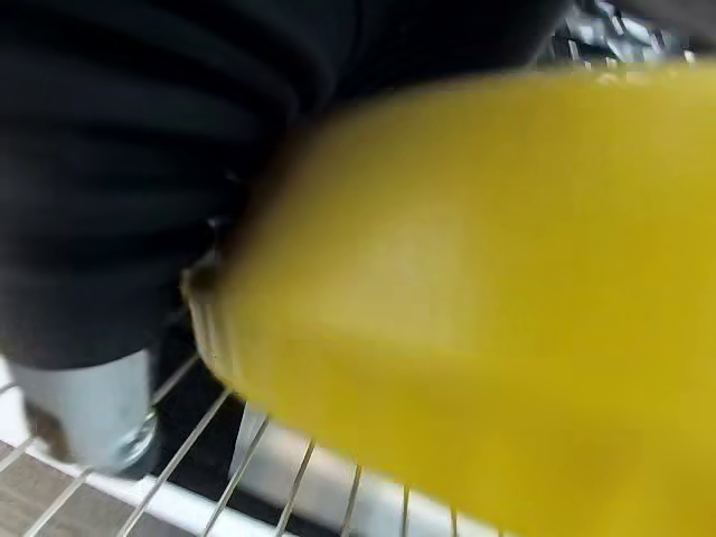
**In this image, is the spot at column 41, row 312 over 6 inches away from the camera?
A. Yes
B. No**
B

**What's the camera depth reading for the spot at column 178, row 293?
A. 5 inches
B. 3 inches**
B

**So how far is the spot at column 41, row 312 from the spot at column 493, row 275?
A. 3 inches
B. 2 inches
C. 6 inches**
A

